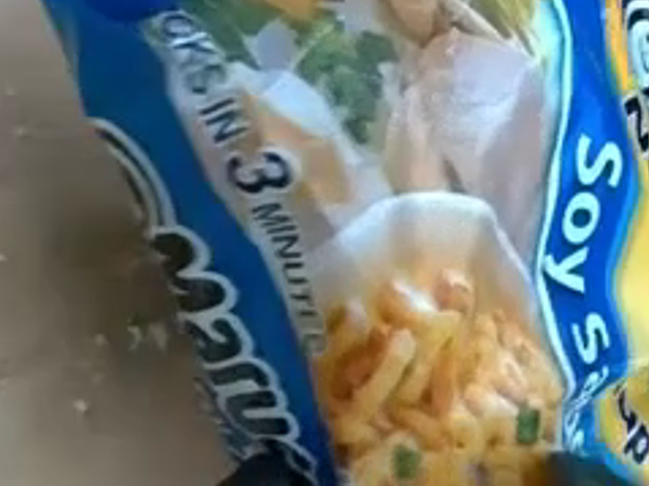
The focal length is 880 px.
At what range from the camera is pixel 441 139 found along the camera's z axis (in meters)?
0.101

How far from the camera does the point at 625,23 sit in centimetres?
12.1

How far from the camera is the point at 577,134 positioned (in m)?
0.113

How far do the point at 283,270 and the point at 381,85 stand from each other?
0.024m

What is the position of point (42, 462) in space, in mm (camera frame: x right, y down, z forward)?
(-36, 28, 110)

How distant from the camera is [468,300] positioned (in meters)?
0.101

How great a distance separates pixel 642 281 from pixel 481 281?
0.106ft

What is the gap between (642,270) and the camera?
0.401ft

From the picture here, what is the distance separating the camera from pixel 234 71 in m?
0.091

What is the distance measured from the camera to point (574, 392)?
0.110 metres

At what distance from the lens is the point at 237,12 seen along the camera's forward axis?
9.5 centimetres

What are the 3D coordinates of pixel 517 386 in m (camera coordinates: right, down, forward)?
(0.023, 0.017, 0.102)

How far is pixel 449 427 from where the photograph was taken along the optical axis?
0.097 metres

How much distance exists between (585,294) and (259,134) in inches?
1.98

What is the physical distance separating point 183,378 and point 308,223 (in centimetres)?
4.7

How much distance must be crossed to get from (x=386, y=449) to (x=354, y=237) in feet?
0.075

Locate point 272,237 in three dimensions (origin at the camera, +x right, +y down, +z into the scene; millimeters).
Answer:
(-5, 0, 90)
